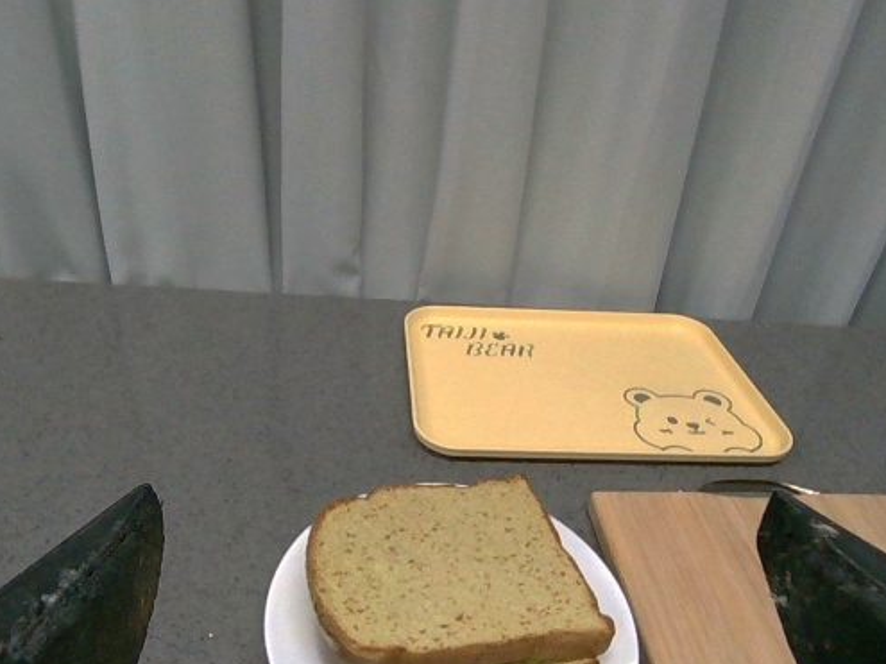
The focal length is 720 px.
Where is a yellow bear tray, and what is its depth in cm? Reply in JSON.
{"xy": [507, 380], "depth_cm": 64.1}
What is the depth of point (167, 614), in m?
0.41
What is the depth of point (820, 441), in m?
0.59
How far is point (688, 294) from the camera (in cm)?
77.4
